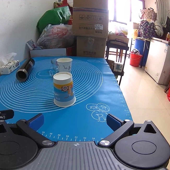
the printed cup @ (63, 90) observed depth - 25.3cm
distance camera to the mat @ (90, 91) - 35.2cm
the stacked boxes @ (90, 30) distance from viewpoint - 62.9cm
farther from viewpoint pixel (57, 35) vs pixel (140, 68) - pixel (140, 68)
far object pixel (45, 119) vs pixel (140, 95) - pixel (140, 95)
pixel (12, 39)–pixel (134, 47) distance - 256.1cm
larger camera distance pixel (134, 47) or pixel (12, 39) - pixel (134, 47)
